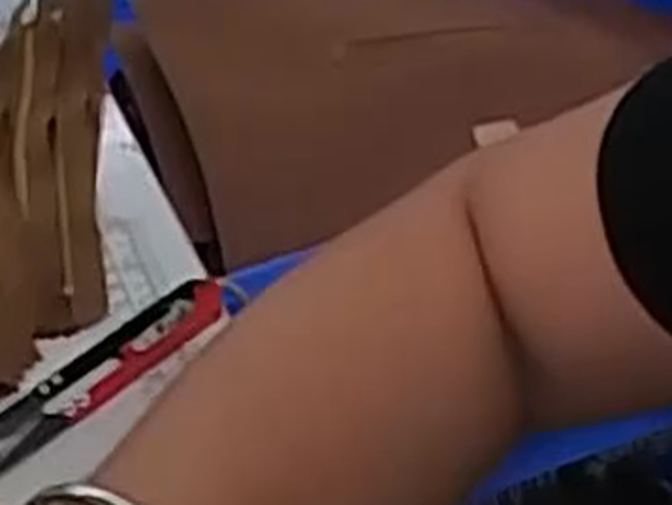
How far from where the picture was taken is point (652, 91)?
357 mm

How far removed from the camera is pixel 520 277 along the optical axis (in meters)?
0.366

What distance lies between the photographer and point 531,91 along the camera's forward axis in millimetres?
812

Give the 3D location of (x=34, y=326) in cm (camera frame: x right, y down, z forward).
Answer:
(-10.0, 2.5, 46.5)

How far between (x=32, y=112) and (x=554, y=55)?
353 mm

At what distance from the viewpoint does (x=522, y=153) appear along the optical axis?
37.7 cm

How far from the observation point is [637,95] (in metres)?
0.355

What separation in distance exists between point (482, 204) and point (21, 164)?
0.224 m

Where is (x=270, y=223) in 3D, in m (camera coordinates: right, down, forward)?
(-0.038, -0.017, 0.800)

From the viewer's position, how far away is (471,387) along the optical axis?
1.211ft

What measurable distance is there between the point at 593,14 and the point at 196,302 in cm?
47.4

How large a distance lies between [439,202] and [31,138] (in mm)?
226

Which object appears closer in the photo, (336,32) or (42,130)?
(42,130)

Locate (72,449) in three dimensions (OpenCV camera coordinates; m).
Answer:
(-0.081, 0.061, 0.429)

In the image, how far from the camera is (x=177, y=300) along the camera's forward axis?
1.521 ft

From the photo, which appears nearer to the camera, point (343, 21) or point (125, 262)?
point (125, 262)

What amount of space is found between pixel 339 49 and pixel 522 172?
387 mm

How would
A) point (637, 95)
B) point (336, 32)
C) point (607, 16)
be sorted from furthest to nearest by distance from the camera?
point (607, 16), point (336, 32), point (637, 95)

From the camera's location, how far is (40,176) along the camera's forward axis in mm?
517

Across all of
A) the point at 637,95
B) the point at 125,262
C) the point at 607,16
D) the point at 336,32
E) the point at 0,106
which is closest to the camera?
the point at 637,95

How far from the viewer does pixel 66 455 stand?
0.428 meters

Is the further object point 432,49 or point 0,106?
point 432,49

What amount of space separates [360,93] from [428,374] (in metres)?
0.416
